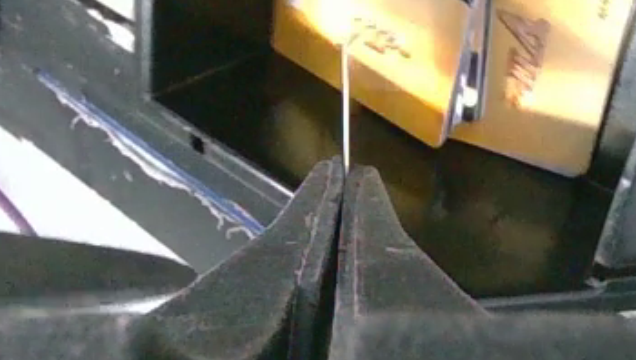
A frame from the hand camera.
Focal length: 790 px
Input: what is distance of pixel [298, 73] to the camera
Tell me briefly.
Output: Maybe 11.8 inches.
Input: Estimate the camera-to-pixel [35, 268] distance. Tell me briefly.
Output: Roughly 7.5 inches from the viewpoint.
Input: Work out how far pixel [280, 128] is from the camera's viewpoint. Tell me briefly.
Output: Looks like 10.7 inches.
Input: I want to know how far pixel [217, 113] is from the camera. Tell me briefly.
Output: Depth: 10.7 inches.
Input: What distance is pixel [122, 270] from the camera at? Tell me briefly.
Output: About 7.8 inches from the camera.
